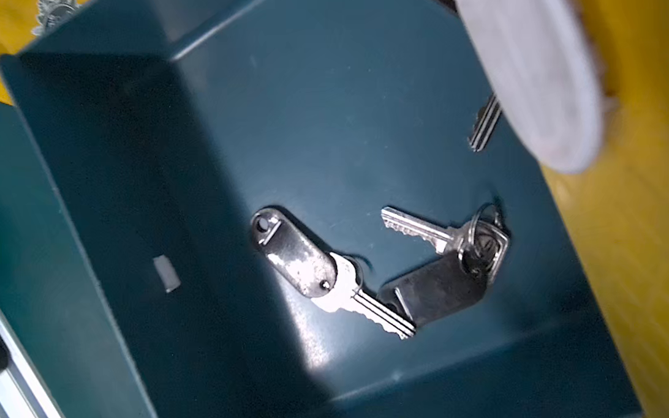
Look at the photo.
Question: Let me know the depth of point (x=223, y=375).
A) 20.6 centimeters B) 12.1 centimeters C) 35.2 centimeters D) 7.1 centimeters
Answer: A) 20.6 centimeters

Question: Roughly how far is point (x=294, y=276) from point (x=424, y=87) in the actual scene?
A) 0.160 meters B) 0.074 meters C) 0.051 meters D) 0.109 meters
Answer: D) 0.109 meters

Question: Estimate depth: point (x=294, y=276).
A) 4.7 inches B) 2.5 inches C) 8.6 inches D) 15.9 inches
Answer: C) 8.6 inches

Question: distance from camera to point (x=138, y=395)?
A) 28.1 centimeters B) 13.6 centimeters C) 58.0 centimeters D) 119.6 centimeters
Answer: A) 28.1 centimeters

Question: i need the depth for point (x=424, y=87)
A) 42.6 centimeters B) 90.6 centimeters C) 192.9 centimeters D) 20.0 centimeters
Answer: D) 20.0 centimeters

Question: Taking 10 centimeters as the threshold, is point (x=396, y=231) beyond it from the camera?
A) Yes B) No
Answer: A) Yes

